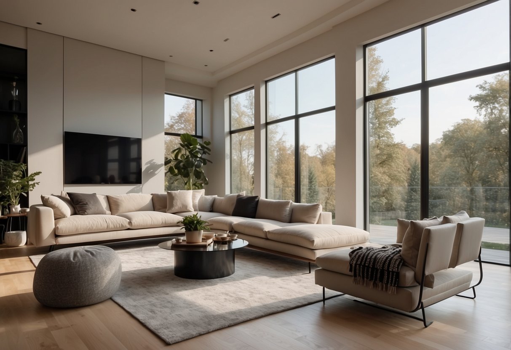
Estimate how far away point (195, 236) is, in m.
3.855
